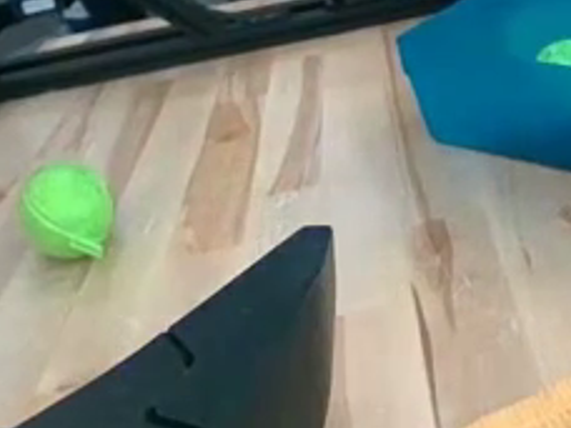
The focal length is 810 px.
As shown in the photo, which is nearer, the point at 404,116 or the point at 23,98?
the point at 404,116

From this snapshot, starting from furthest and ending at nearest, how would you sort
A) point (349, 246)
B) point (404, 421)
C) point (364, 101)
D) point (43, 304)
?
1. point (364, 101)
2. point (43, 304)
3. point (349, 246)
4. point (404, 421)

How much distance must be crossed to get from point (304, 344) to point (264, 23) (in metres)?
0.692

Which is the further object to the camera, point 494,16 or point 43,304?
point 494,16

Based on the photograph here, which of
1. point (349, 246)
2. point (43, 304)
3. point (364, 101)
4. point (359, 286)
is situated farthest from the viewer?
point (364, 101)

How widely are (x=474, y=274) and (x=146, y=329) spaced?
0.524 feet

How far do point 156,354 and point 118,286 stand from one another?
1.274 ft

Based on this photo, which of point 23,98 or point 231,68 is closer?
point 231,68

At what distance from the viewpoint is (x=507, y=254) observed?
0.389 metres

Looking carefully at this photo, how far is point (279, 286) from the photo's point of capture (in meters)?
0.088

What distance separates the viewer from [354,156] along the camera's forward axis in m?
0.516

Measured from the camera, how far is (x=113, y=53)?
2.577 feet

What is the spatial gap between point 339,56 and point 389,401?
415mm

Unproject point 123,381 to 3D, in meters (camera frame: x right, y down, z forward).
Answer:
(-0.013, 0.013, 0.070)

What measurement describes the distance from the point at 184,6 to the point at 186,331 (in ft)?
2.310

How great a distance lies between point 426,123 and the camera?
50.1 cm

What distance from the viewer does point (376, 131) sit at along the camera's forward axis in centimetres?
54.1

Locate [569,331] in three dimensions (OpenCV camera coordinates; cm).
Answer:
(11.9, 4.9, 33.3)

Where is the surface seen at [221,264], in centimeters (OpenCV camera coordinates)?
(-3.2, 2.5, 44.8)

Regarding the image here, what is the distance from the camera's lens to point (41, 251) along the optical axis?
20.10 inches

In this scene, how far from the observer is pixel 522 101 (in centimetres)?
42.7

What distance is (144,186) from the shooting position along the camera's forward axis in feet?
1.826

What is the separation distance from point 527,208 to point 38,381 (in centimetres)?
24.9
